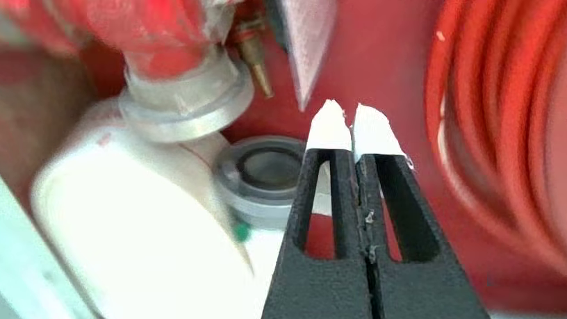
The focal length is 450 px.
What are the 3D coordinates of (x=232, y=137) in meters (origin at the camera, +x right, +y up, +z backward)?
(-0.051, 0.022, -0.468)

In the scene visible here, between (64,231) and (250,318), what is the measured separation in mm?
196

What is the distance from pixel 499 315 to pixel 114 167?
0.45 meters

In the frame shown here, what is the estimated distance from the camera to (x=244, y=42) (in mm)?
358

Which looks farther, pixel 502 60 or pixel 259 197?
pixel 259 197

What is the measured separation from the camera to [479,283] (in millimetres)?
517

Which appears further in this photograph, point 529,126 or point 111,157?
point 111,157

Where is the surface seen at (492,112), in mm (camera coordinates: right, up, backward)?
(143, 32, -299)

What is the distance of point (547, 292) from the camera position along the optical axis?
0.49 metres

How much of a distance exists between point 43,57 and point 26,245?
6.62 inches

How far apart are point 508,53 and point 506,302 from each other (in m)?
0.36

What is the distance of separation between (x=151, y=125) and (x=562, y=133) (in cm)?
26.7

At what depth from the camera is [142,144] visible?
0.38 meters

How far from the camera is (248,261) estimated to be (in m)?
0.43

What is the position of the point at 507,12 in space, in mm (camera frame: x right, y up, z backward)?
(138, 90, -264)

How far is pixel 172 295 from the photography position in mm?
479

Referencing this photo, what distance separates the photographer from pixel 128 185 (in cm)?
37.3

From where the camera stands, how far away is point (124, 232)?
418 mm

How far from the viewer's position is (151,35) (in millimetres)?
279

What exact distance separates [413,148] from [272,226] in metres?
0.15

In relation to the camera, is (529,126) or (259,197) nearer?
(529,126)
